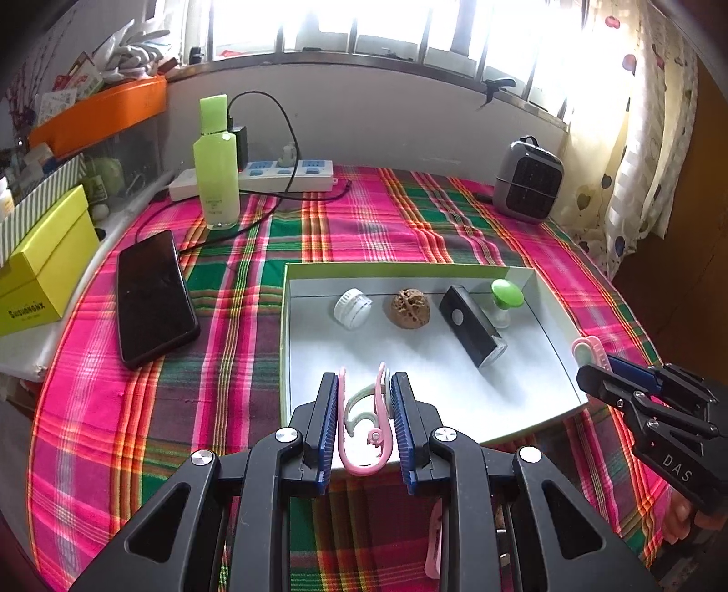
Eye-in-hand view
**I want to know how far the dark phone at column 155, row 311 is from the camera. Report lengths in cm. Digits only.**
18.6

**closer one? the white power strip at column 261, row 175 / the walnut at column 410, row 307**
walnut

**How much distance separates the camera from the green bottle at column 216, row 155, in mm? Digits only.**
226

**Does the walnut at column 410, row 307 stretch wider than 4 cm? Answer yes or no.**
No

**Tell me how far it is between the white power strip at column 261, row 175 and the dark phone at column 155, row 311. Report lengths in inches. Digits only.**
9.8

